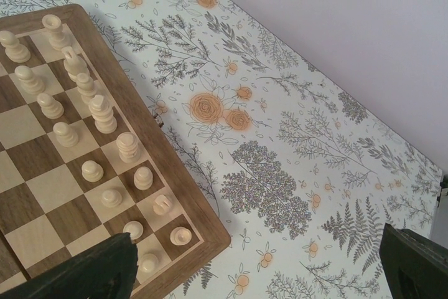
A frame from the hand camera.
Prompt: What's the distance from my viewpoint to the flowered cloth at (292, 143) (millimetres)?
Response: 350

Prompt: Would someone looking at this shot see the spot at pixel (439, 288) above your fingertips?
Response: no

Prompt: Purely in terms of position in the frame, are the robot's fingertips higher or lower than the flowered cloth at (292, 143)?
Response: lower

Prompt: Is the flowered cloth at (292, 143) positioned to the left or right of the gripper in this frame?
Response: right

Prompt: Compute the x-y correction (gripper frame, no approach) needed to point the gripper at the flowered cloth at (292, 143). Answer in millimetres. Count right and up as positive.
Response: 36, -69

